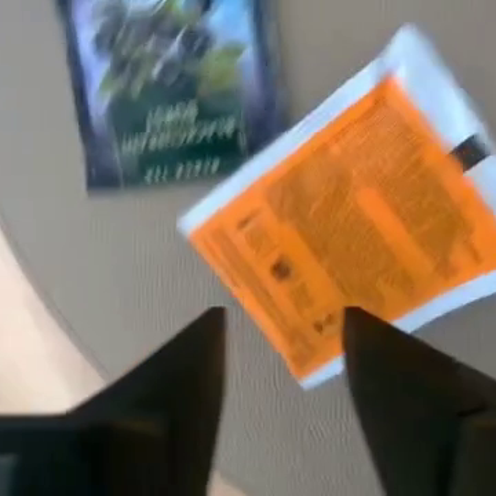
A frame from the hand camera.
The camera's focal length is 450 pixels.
### If pixel rows were numbered from the bottom of the photo upward, which of the blue packet seen at (x=170, y=84) or the orange packet seen at (x=367, y=226) would sit on a higher-numbered row?
the blue packet

### Starting your eye at the orange packet seen at (x=367, y=226) in the image and moving it to the blue packet seen at (x=170, y=84), does your gaze move right or left?
left

### Measuring each object's horizontal distance from the right edge of the image, which is closer, the blue packet seen at (x=170, y=84) or the orange packet seen at (x=367, y=226)?
the orange packet

